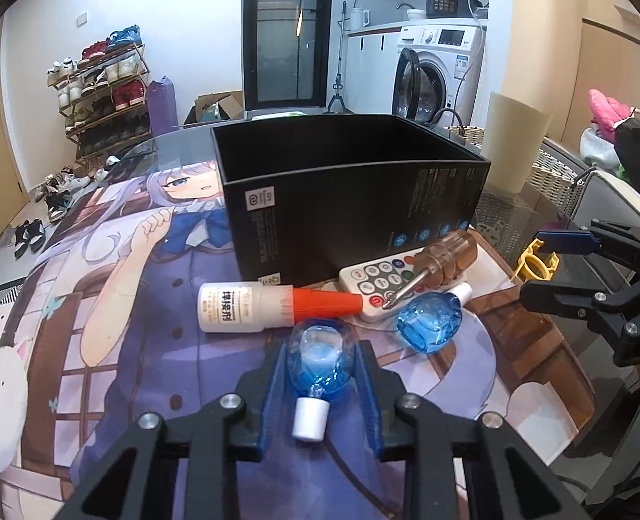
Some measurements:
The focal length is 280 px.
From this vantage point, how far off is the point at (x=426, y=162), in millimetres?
141 millimetres.
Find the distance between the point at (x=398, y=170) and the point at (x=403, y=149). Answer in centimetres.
12 centimetres.
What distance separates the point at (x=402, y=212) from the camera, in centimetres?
16 centimetres.
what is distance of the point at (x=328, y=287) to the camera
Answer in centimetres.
17 centimetres.
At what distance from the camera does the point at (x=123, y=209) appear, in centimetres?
24 centimetres.
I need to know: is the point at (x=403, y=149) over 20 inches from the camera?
No.
